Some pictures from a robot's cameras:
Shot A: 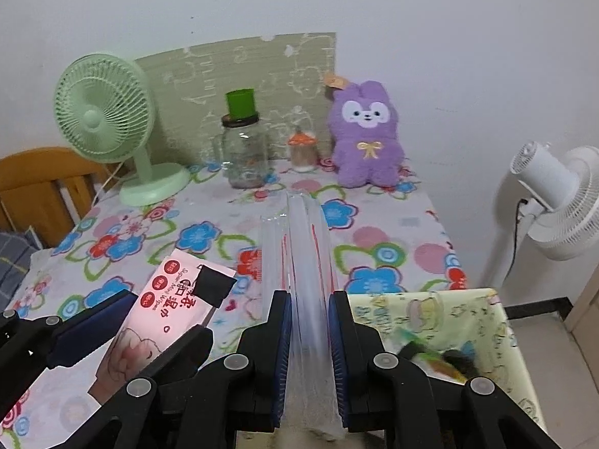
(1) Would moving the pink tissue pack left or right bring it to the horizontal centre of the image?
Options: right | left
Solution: right
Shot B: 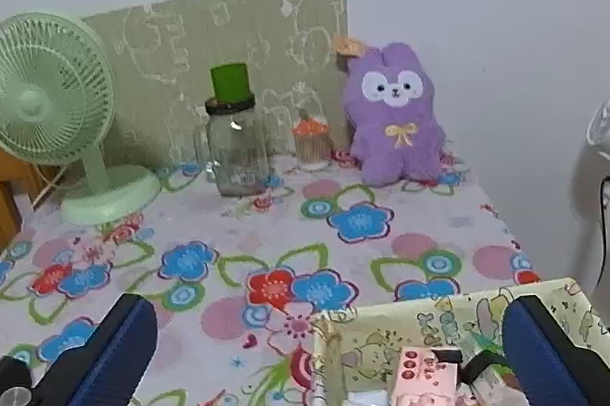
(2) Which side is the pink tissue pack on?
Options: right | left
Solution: right
